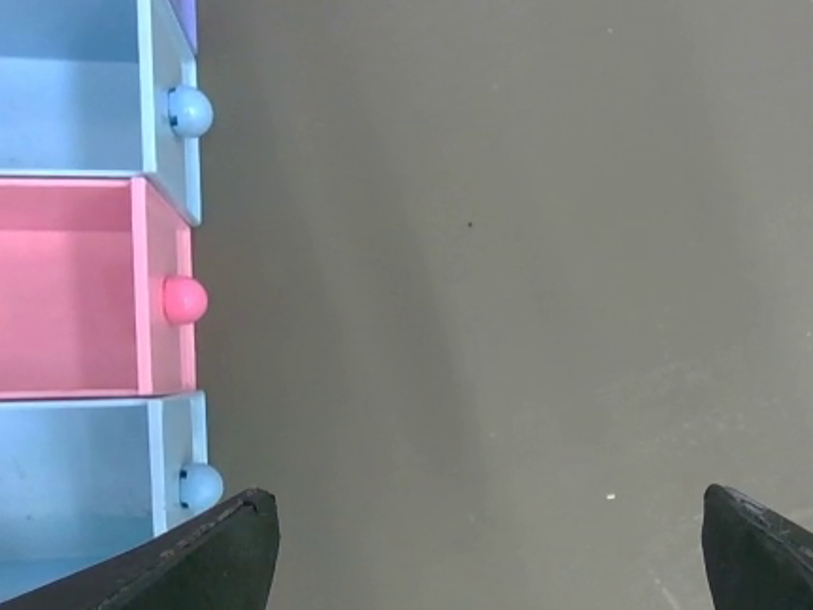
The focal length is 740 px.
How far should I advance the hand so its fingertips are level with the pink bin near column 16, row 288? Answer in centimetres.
15.6 centimetres

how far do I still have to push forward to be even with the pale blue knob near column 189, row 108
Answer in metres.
0.187 metres

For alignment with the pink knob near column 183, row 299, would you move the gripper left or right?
left

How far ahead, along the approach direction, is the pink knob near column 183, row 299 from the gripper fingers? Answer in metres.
0.131 metres

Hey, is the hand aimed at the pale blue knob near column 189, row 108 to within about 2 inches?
no

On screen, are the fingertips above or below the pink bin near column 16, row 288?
below

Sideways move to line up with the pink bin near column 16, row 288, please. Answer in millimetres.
199 millimetres to the left

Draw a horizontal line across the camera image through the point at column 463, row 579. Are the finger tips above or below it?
above

